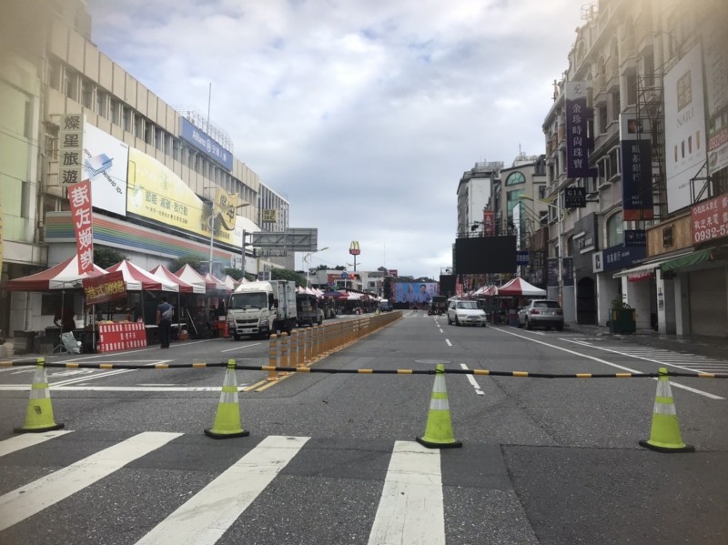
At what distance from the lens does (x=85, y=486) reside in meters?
4.65

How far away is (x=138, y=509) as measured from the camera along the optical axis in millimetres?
4109

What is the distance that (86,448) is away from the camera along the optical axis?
5871 mm

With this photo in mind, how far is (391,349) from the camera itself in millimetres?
17969

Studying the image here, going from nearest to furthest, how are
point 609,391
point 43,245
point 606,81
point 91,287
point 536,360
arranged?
point 609,391, point 536,360, point 91,287, point 43,245, point 606,81

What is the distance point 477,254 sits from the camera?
46.4m

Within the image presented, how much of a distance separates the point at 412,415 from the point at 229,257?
47.1 metres

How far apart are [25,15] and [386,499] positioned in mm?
4026

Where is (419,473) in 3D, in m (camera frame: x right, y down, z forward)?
(0.53, 1.89, 5.01)

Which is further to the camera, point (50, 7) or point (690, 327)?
point (690, 327)

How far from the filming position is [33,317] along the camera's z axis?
84.5 feet

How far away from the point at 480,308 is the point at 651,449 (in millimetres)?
33634

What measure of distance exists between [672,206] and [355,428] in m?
20.6

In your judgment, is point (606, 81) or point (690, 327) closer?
point (690, 327)

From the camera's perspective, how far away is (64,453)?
565 centimetres

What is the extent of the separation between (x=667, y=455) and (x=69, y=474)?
19.8 feet

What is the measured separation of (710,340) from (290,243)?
35.5 meters

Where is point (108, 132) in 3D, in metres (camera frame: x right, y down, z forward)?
(-15.94, -8.75, 33.19)

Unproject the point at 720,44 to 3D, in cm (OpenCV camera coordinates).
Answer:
(513, -329, 766)

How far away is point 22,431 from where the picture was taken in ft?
21.7

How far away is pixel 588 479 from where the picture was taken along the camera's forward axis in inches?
192

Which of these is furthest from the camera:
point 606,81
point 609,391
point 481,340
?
point 606,81

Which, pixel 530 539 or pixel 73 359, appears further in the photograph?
pixel 73 359
